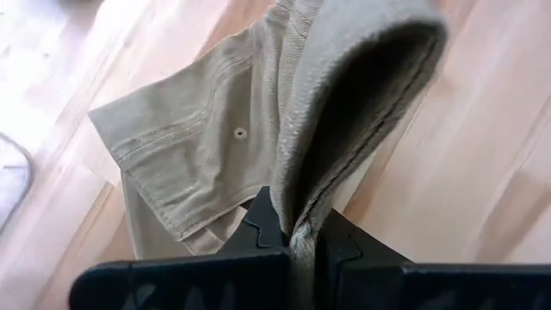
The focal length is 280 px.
Input: Determine the distance from the point at (516,102) to the khaki hat at (257,129). Report lengths in inches. Just the number.
Output: 8.5
Input: How far does the khaki hat at (257,129) lie from the point of view of this shot? Report lengths in inches. Just the number.
Output: 7.0
Input: hey which is further back, the point at (253,184) or the point at (366,220)
Output: point at (366,220)
Input: What's the z-distance of the point at (516,102) from the camera? Report lengths in inches. Just the number.
Output: 8.9
Input: How far does the point at (51,263) lie from the point of view of this shot? Report lengths in inches. Just the number.
Output: 9.5
